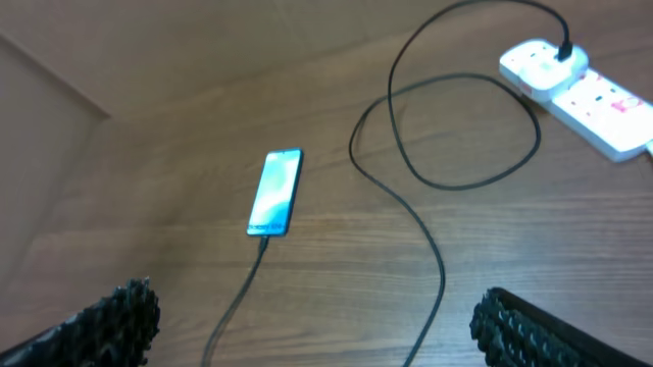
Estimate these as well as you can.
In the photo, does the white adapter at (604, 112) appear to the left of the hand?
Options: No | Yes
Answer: No
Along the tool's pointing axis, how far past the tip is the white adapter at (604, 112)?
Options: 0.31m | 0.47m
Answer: 0.31m
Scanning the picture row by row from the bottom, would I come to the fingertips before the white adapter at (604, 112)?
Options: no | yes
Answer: yes
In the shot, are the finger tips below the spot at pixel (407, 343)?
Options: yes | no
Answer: no
